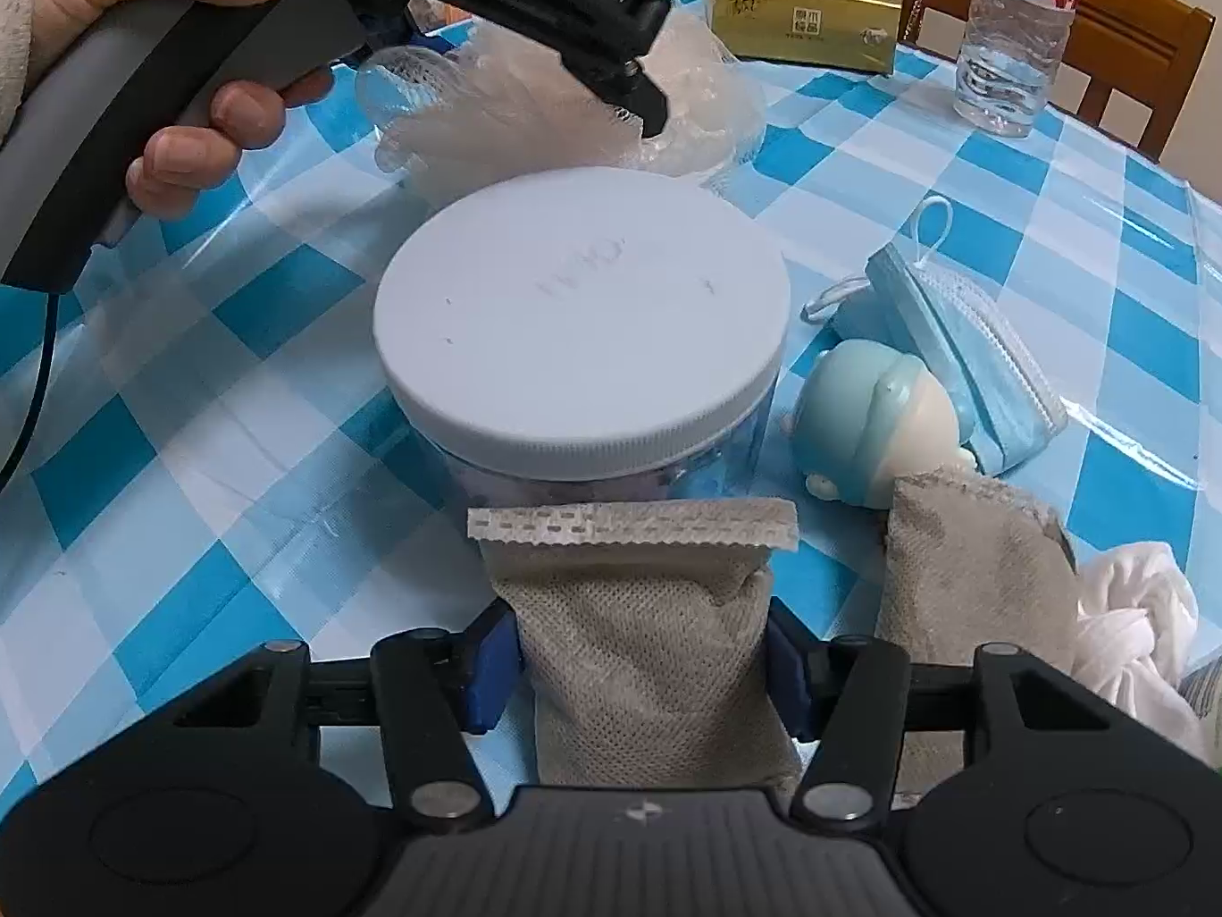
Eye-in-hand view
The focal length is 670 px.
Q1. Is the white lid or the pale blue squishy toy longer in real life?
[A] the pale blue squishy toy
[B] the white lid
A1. B

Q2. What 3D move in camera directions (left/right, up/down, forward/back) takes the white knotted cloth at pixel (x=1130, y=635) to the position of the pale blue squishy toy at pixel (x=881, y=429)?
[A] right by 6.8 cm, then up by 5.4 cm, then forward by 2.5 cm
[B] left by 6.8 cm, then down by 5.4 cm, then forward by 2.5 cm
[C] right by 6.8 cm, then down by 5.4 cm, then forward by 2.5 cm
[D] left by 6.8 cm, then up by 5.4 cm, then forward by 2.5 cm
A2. D

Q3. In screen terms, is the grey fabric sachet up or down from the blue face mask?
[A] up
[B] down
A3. B

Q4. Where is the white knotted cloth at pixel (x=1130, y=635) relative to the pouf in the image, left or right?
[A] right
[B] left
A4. A

